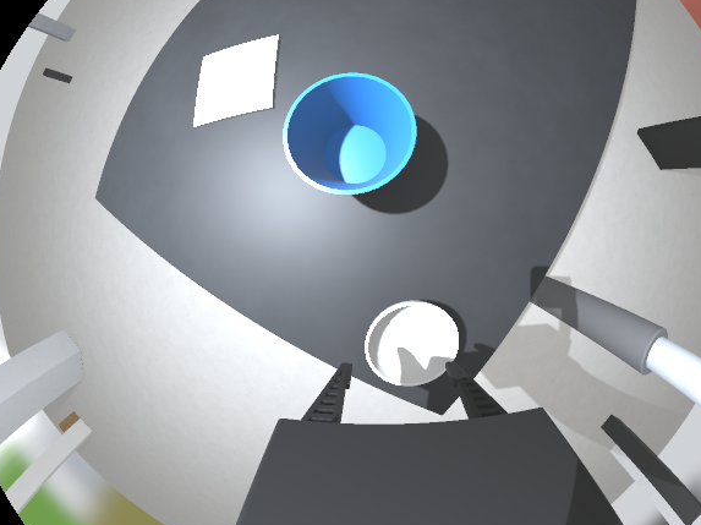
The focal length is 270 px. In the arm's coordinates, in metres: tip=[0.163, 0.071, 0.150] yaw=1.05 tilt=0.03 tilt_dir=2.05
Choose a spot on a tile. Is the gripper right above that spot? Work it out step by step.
Tile: at (236, 81)
Where the gripper would land: (391, 317)
Offset right in the image ≈ -0.163 m
Offset up in the image ≈ 0.248 m
Image right, in the arm's axes = (cos(yaw), sin(yaw)) = (cos(1.05), sin(1.05)) = (0.498, 0.867)
Image up, in the arm's axes = (-sin(yaw), cos(yaw)) = (-0.867, 0.498)
Move = offset right × image right + offset up × image up = -0.163 × (0.498, 0.867) + 0.248 × (-0.867, 0.498) = (-0.296, -0.018) m
Goal = tip + move = (0.163, 0.071) + (-0.296, -0.018) = (-0.133, 0.053) m
Distance to move = √((-0.296)² + (-0.018)²) = 0.297 m
Lined up (within 0.02 m)? 0.297 ≥ 0.02, so no
